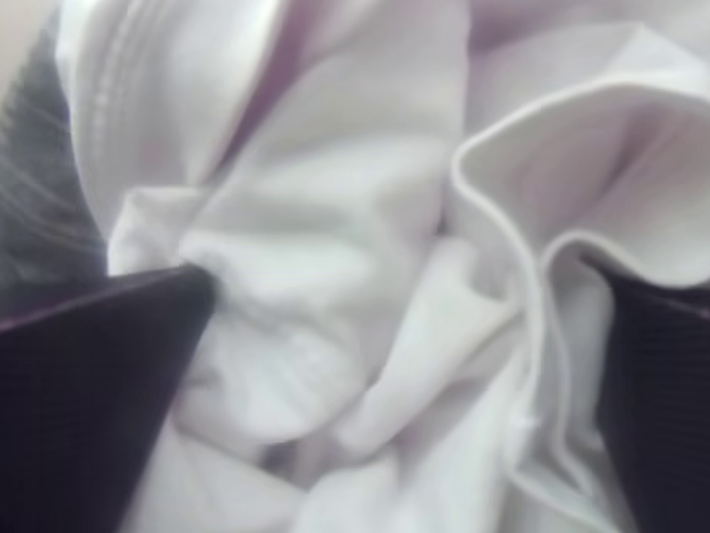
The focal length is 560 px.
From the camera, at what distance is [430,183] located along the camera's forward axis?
8.8 centimetres

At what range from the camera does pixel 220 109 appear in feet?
0.306

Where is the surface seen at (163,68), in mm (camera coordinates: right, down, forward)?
(-36, -35, 94)

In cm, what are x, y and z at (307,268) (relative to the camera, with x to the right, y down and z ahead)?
(-0.8, 0.0, 9.3)

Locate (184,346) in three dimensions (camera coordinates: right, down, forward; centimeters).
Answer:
(-3.1, 1.5, 9.8)

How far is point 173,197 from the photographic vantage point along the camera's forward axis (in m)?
0.100

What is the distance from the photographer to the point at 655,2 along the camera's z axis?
0.080 m

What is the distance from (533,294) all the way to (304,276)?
3.7 centimetres

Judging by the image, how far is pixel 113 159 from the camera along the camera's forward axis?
10.1cm

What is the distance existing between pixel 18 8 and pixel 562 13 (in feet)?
1.318

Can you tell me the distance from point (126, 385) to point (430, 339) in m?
0.048

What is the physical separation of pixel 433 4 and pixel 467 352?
5.9 cm

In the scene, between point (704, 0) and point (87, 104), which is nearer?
point (704, 0)

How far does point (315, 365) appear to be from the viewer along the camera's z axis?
0.316 feet

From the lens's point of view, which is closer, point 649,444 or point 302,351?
point 649,444

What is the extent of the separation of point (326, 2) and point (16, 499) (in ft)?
0.294

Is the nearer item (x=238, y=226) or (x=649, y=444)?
(x=649, y=444)

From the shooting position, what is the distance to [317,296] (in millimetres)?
92

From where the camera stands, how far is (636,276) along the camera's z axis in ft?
0.263

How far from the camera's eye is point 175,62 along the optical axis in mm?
94
